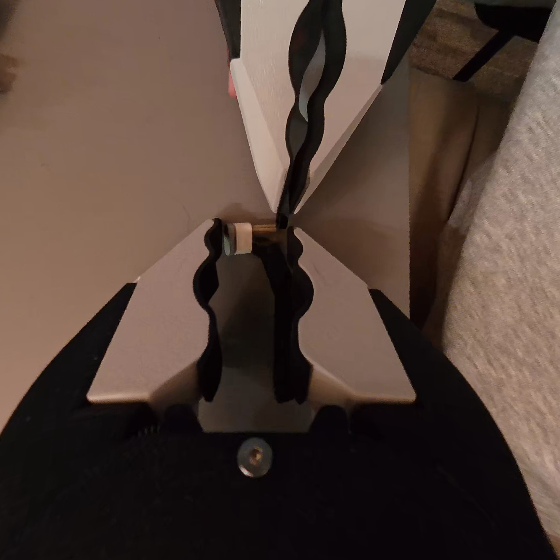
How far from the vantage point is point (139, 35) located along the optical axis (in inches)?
6.02

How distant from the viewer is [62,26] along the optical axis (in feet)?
0.468

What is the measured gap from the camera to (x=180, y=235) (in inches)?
5.68

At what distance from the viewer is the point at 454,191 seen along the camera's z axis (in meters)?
0.232

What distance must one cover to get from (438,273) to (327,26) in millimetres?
166

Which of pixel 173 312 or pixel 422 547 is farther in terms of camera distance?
pixel 173 312

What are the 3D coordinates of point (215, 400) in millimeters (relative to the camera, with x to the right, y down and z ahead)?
(-30, 53, 138)

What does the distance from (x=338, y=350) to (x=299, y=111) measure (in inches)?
5.97

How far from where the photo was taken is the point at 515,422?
14.8 cm

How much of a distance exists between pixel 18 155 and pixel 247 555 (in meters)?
0.179

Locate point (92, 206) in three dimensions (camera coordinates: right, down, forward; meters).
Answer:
(-0.092, -0.037, 0.135)

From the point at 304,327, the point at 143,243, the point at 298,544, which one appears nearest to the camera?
the point at 298,544

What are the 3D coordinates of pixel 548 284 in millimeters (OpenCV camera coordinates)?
(124, 1, 147)

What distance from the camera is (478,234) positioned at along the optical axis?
153 millimetres

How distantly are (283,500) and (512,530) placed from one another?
36mm

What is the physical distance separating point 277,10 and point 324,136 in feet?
0.151

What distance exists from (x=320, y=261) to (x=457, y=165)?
197 mm

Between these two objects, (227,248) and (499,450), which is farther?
(227,248)

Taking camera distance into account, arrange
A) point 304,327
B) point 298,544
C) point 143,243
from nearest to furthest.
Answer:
1. point 298,544
2. point 304,327
3. point 143,243

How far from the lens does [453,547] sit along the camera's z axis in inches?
1.82

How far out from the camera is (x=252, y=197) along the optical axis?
15.6cm

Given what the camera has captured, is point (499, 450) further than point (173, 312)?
No

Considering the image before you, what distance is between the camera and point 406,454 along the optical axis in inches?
2.31
